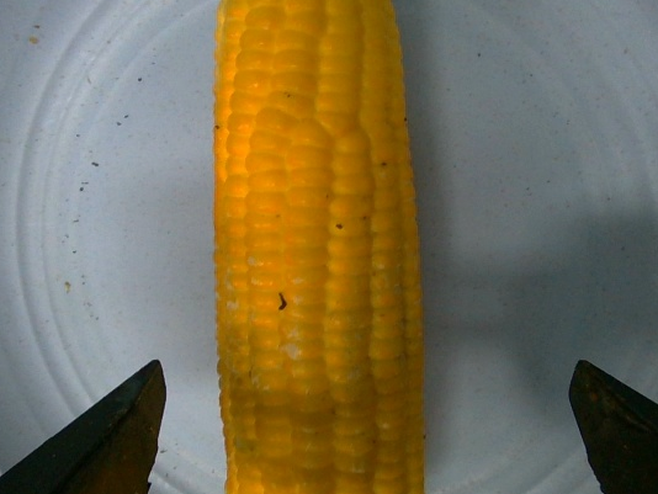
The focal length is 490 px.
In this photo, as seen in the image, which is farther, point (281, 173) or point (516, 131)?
point (516, 131)

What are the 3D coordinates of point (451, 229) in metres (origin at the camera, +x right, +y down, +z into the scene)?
(0.033, -0.005, 0.133)

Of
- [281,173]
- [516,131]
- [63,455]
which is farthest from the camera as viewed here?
[516,131]

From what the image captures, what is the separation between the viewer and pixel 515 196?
0.13 metres

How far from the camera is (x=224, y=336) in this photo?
102mm

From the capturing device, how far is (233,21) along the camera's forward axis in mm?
98

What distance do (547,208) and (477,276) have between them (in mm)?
25

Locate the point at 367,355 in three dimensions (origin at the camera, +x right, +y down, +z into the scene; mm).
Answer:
(7, 21, 95)

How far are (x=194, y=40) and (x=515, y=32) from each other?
8.3 cm

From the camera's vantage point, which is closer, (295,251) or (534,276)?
(295,251)

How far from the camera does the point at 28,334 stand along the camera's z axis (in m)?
0.15

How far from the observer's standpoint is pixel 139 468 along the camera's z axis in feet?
0.29

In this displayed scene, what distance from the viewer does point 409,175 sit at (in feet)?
0.34

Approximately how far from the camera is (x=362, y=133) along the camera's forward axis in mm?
92

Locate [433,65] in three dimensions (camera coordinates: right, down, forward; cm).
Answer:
(2.7, -4.6, 12.7)

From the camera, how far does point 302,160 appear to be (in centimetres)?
9.1

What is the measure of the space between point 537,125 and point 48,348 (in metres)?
0.15

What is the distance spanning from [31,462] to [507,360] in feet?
0.37

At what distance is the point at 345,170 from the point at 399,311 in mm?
30

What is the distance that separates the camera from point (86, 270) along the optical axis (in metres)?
0.15

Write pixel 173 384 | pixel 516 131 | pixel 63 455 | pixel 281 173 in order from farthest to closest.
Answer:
1. pixel 173 384
2. pixel 516 131
3. pixel 281 173
4. pixel 63 455

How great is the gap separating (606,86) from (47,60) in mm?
144
